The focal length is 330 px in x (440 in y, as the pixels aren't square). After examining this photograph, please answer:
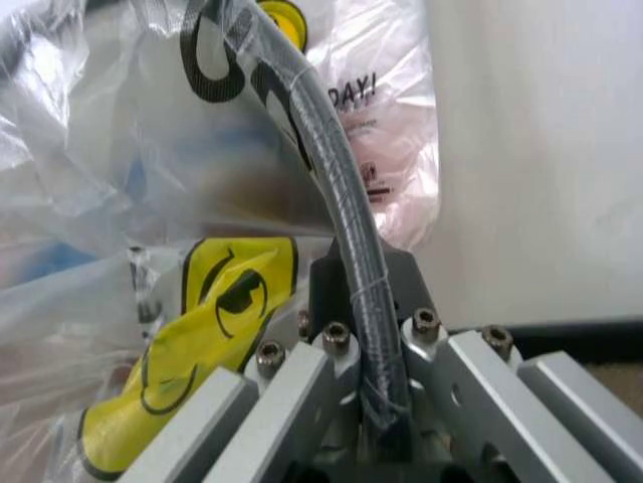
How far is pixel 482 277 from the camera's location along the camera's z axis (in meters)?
0.404

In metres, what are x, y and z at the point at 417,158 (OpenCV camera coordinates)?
(0.089, -0.058, 0.294)

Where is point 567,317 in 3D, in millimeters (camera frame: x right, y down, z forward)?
(307, 67, 398)

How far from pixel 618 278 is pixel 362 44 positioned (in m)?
0.350

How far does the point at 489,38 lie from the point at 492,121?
0.061 meters

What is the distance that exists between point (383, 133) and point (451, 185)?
0.115 m

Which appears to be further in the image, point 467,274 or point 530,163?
point 467,274

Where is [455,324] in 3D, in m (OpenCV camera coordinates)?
(0.186, 0.081, 0.440)

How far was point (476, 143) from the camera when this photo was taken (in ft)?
1.137

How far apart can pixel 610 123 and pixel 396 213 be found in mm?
217

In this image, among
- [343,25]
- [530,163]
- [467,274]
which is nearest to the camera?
[343,25]

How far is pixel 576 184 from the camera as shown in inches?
13.33

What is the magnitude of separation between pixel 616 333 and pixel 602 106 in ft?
0.702

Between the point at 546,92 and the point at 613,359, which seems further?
the point at 613,359

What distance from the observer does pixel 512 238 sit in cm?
37.7

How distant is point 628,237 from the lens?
34.7 centimetres

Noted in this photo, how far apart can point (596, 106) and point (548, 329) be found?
0.207 metres

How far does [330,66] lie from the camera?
1.006ft

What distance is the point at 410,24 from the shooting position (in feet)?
0.887

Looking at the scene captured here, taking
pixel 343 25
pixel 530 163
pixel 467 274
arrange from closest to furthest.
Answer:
1. pixel 343 25
2. pixel 530 163
3. pixel 467 274

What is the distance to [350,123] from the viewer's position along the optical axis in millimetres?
315

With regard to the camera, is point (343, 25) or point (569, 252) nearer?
point (343, 25)

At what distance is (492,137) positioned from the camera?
34.1cm
